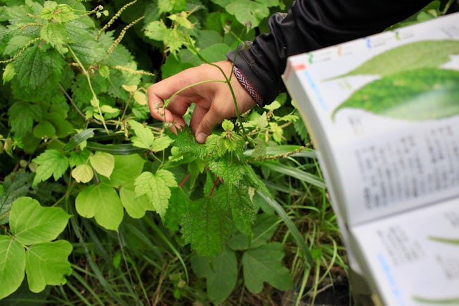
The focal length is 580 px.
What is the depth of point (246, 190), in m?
0.730
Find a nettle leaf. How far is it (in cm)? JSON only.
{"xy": [207, 225], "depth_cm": 77.2}
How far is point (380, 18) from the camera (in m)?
0.713
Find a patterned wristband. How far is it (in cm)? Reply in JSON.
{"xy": [248, 86], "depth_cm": 73.7}
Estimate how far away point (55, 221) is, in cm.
78.8
